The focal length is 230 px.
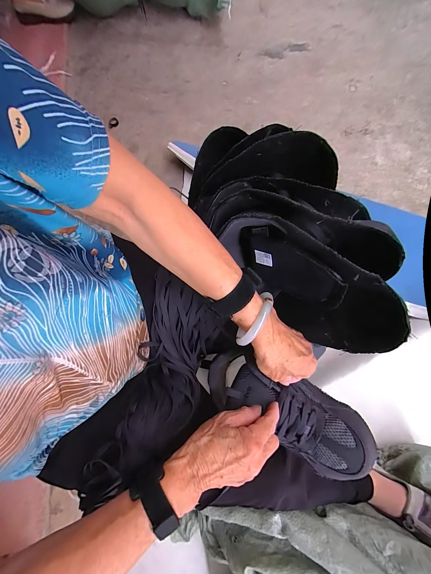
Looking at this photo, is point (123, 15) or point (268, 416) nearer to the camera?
point (268, 416)

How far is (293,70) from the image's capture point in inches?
35.13

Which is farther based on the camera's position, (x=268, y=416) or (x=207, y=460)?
(x=268, y=416)

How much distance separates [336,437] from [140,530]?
9.72 inches

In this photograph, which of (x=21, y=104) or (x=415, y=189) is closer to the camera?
(x=21, y=104)

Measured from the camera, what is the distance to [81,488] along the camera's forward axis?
283mm

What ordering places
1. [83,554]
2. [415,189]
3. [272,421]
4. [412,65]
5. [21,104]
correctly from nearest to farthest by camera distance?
1. [21,104]
2. [83,554]
3. [272,421]
4. [415,189]
5. [412,65]

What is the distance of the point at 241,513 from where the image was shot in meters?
0.450

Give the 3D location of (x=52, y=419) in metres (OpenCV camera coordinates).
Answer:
(-0.187, 0.152, 0.268)

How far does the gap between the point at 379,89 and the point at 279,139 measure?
3.388 ft

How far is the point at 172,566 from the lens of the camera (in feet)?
1.902

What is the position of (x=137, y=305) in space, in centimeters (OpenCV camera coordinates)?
(-11.3, 2.7, 33.9)

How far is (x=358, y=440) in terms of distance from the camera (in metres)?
0.302

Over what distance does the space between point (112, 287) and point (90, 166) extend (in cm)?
17.9

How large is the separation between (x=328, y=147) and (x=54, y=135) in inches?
10.29

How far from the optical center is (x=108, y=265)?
1.054 feet

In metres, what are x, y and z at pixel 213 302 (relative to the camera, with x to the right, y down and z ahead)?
(-0.003, 0.016, 0.247)

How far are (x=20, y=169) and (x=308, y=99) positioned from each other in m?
1.109

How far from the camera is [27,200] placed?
0.544 feet

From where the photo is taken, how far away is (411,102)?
88.7 cm

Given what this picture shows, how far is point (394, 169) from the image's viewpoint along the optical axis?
824mm

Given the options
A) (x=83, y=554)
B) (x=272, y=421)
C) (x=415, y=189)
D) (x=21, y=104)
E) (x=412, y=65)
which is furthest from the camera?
(x=412, y=65)

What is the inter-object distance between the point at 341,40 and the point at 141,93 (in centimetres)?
81.1
